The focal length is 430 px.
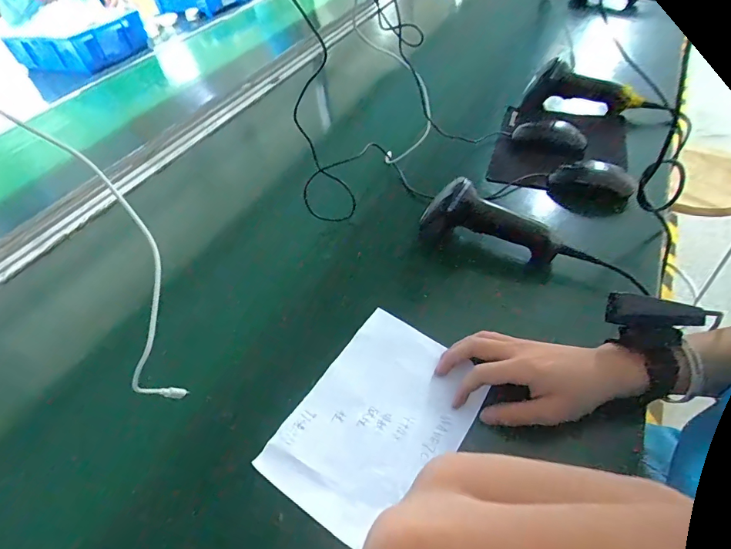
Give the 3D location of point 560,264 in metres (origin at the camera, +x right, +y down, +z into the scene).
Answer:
(0.242, -0.012, 0.533)

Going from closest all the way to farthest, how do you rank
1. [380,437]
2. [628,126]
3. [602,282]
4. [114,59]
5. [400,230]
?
[380,437]
[602,282]
[400,230]
[628,126]
[114,59]

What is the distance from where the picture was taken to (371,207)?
2.023 feet

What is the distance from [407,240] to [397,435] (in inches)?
11.40

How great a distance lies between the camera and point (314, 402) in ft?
1.410

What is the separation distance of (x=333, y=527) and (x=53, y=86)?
4.768 ft

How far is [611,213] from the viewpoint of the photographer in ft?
2.020

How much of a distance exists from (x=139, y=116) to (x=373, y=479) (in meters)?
1.593

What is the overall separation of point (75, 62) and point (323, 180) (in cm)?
101.2

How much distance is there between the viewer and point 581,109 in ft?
2.694

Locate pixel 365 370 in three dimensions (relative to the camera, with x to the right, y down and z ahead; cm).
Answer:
(0.0, 10.1, 45.1)

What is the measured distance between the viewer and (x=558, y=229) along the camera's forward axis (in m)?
0.615

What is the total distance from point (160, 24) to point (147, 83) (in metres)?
0.196

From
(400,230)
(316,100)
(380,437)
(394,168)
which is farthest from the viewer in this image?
(316,100)

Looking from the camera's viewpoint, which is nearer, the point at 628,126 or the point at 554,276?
the point at 554,276

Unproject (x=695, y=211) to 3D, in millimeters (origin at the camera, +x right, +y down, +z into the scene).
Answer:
(818, -156, 1064)

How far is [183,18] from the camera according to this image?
1423 mm

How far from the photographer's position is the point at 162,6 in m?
1.522

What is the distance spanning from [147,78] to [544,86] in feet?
4.046

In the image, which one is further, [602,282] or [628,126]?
[628,126]

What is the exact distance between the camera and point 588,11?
3.957 feet

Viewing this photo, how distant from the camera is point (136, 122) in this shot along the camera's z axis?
1.545m

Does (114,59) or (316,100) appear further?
(316,100)
